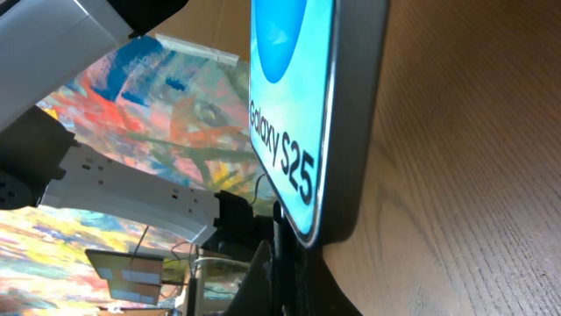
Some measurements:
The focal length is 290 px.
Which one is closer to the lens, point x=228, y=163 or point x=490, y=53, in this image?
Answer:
Point x=490, y=53 is in front.
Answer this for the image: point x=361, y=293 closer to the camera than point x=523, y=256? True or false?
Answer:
false
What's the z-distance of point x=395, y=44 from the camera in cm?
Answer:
About 34 cm from the camera.
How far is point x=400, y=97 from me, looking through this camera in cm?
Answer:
Around 32 cm.
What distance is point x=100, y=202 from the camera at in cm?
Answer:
About 32 cm.
